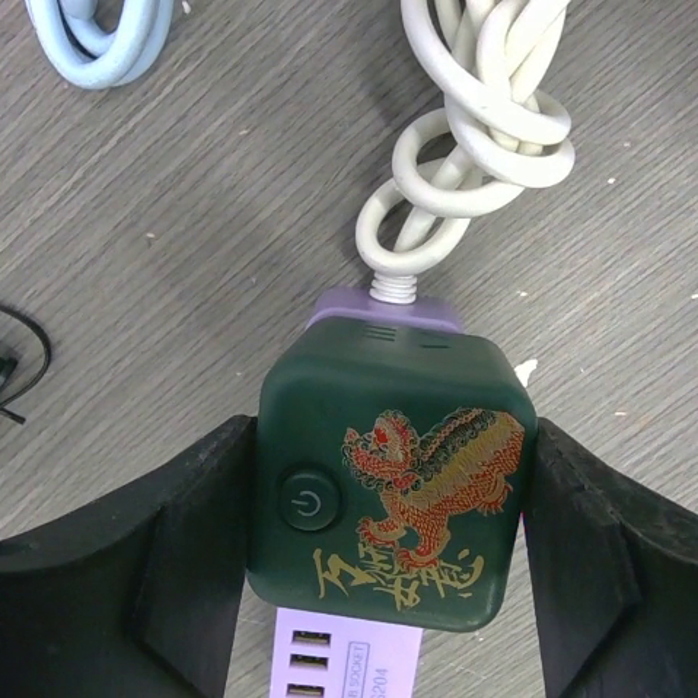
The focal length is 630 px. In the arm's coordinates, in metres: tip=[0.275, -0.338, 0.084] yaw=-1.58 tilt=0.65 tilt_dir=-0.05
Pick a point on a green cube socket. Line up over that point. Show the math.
Green cube socket: at (397, 417)
Spot straight below the gripper: (384, 427)
Error right in the image ≈ 0.002 m
Error up in the image ≈ 0.011 m
Image right, in the arm's axes = (cos(yaw), sin(yaw)) = (cos(-1.58), sin(-1.58)) = (-0.009, -1.000)
Image up, in the arm's axes = (-sin(yaw), cos(yaw)) = (1.000, -0.009)
Move = error right · image right + error up · image up = 0.002 · (-0.009, -1.000) + 0.011 · (1.000, -0.009) = (0.011, -0.002) m
New position = tip + move = (0.275, -0.338) + (0.011, -0.002) = (0.286, -0.340) m
Distance to move = √(0.011² + (-0.002)²) = 0.011 m
Lined up before moving (within 0.02 m)? 0.011 < 0.02, so yes
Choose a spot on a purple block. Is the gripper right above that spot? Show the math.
Purple block: at (350, 303)
Spot straight below the gripper: (384, 427)
Error right in the image ≈ -0.009 m
Error up in the image ≈ 0.024 m
Image right, in the arm's axes = (cos(yaw), sin(yaw)) = (cos(-1.58), sin(-1.58)) = (-0.009, -1.000)
Image up, in the arm's axes = (-sin(yaw), cos(yaw)) = (1.000, -0.009)
Move = error right · image right + error up · image up = -0.009 · (-0.009, -1.000) + 0.024 · (1.000, -0.009) = (0.024, 0.009) m
New position = tip + move = (0.275, -0.338) + (0.024, 0.009) = (0.299, -0.329) m
Distance to move = √(0.024² + 0.009²) = 0.026 m
Lined up (within 0.02 m)? 0.026 ≥ 0.02, so no
